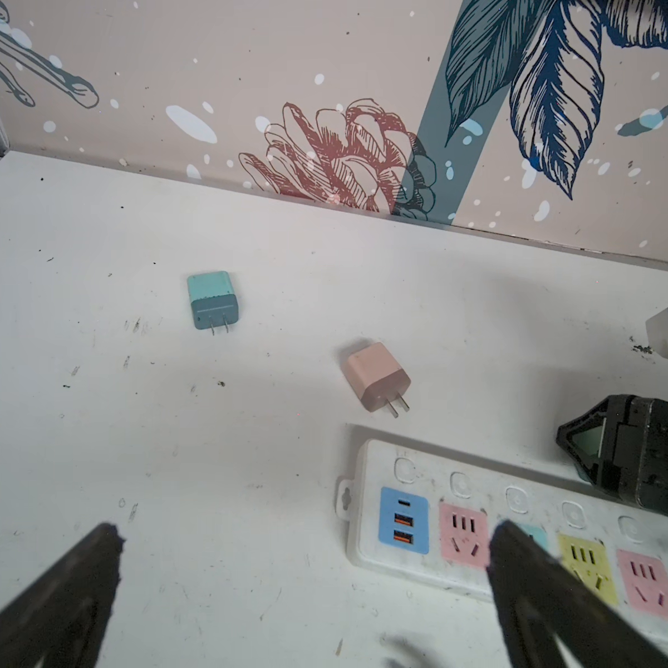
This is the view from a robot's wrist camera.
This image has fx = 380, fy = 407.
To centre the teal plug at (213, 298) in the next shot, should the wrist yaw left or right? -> Left
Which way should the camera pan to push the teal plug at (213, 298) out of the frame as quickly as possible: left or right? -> Right
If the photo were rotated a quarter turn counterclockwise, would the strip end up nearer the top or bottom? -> Top
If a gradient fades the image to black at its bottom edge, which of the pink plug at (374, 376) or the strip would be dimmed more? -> The strip
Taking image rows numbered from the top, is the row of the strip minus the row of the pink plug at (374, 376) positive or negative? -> Positive
